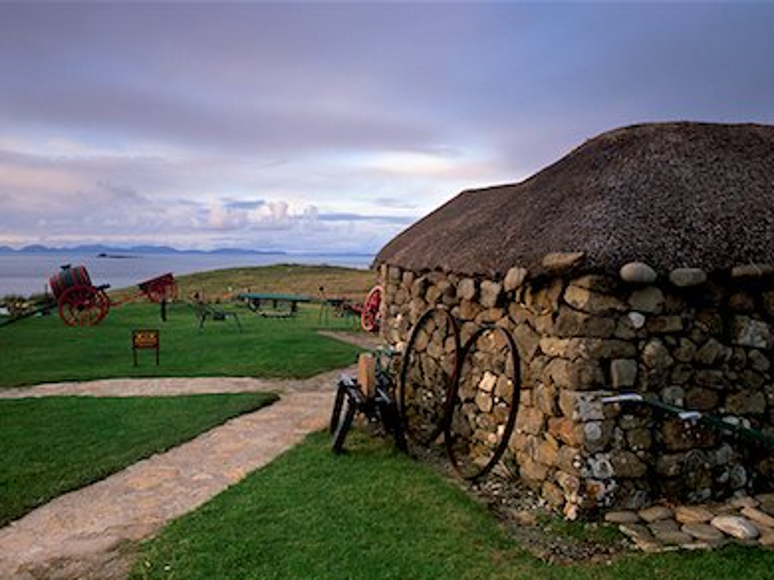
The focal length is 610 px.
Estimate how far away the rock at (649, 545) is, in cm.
476.4
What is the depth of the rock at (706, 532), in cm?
491.8
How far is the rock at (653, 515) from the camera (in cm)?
527.0
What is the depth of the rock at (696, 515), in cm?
521.1
